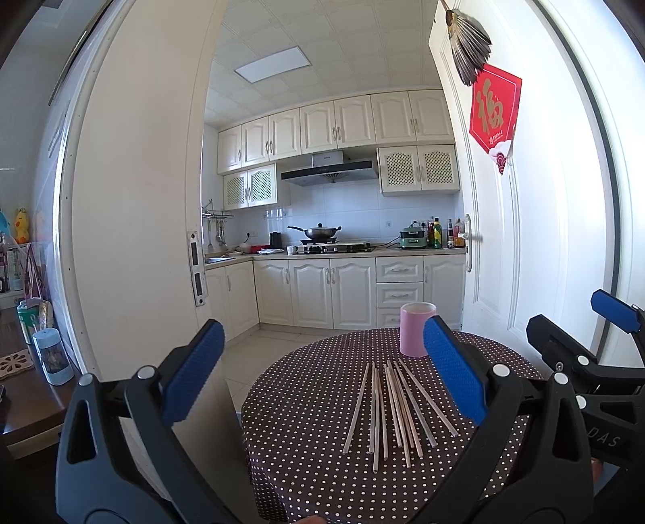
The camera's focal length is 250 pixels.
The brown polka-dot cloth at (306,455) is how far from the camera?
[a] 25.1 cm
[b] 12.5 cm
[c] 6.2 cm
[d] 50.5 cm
a
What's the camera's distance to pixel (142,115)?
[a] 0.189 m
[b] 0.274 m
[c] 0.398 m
c
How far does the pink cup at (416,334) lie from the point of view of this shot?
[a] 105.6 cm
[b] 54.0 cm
b
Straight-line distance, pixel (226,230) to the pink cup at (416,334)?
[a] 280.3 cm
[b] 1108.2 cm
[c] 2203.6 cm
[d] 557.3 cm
a
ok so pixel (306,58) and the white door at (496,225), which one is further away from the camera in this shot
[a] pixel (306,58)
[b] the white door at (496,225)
a
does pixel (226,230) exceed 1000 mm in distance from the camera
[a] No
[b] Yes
b
